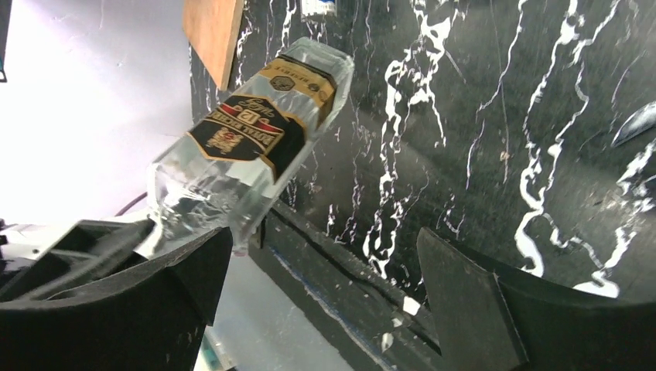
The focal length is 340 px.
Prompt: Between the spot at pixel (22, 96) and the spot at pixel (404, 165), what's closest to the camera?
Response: The spot at pixel (404, 165).

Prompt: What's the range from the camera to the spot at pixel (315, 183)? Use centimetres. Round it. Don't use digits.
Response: Forty-three centimetres.

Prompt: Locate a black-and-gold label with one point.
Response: (240, 131)

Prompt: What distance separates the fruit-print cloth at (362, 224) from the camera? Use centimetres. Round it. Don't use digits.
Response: Not in this picture.

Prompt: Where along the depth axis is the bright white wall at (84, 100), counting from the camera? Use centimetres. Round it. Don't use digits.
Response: Sixty-seven centimetres.

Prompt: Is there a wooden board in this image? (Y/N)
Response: Y.

